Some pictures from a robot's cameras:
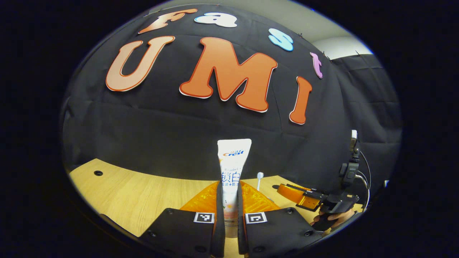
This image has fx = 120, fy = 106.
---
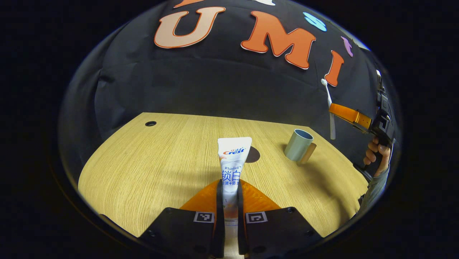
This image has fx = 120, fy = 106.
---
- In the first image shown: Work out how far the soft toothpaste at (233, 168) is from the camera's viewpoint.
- approximately 12.1 cm
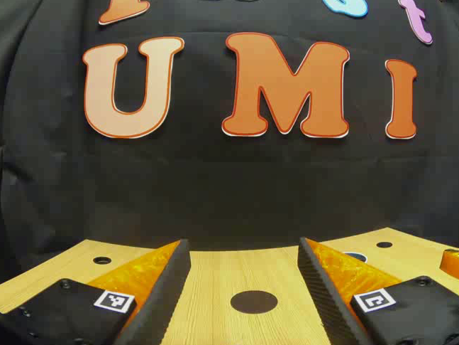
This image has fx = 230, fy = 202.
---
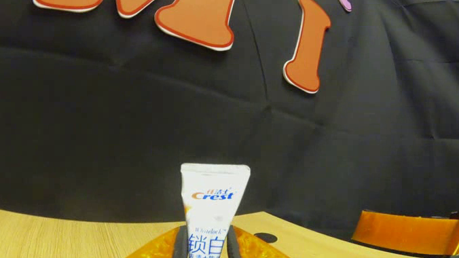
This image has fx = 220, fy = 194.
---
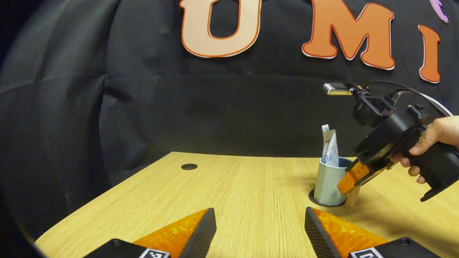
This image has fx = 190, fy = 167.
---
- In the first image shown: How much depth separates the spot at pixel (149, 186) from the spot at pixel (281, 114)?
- approximately 22.3 cm
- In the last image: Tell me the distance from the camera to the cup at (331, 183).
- approximately 31.9 cm
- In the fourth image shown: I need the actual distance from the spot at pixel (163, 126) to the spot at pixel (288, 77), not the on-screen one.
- approximately 33.6 cm
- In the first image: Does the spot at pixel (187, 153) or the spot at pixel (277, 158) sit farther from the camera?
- the spot at pixel (277, 158)
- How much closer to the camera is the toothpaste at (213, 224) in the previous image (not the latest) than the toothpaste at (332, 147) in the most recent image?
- 21.5 cm
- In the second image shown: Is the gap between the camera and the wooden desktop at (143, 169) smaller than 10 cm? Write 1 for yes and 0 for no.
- 0
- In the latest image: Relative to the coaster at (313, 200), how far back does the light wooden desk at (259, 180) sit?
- approximately 12.3 cm
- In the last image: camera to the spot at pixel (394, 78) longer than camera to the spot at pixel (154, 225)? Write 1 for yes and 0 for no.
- 1
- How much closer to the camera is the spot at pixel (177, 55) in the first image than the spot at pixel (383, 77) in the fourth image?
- 50.7 cm
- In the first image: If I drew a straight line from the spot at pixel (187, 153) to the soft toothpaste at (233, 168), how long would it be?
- approximately 34.4 cm
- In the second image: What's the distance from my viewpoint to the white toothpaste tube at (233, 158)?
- approximately 12.4 cm
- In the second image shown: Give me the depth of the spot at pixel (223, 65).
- approximately 36.5 cm
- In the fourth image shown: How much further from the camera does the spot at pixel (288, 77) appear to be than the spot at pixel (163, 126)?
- approximately 15.3 cm
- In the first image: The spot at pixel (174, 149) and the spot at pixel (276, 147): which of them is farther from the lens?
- the spot at pixel (276, 147)
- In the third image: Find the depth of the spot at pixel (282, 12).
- approximately 45.6 cm
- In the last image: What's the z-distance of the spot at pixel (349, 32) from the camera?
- approximately 42.6 cm
